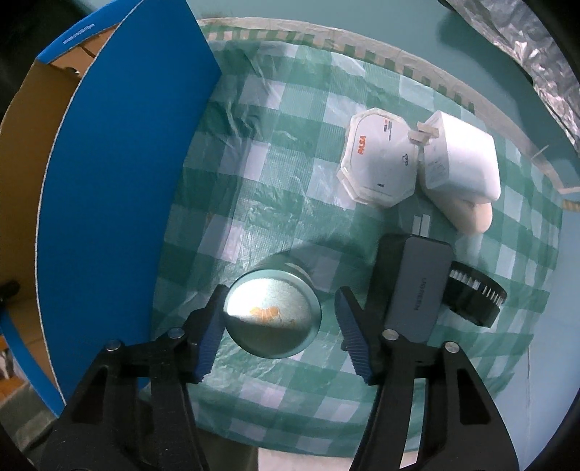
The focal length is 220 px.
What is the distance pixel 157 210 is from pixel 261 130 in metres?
0.093

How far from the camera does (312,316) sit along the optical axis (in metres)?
0.086

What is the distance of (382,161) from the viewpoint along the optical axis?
0.123m

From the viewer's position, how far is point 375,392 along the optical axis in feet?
0.472

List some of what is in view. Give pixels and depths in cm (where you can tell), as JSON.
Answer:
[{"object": "round silver tin", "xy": [272, 316], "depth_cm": 8.7}, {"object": "grey hub", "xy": [416, 286], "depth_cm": 10.7}, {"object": "black round brush", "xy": [474, 294]}, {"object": "white octagonal case", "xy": [380, 159], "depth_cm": 12.3}, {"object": "white adapter", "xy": [460, 159], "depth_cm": 8.8}]

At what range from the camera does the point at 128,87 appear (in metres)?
0.071

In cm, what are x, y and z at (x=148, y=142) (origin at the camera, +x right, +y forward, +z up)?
(-7.7, 10.6, 5.3)

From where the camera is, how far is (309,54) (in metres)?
0.143

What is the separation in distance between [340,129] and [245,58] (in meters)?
0.106

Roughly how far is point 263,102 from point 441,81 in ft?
0.568

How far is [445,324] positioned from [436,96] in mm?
199

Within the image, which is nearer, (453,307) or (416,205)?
(453,307)

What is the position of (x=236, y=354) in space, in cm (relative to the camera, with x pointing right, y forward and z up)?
(-3.4, 15.2, -9.2)

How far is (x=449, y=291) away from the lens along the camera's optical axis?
10.8 centimetres

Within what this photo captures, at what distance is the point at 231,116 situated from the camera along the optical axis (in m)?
0.149

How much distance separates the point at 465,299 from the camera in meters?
0.097

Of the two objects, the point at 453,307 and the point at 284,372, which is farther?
the point at 284,372
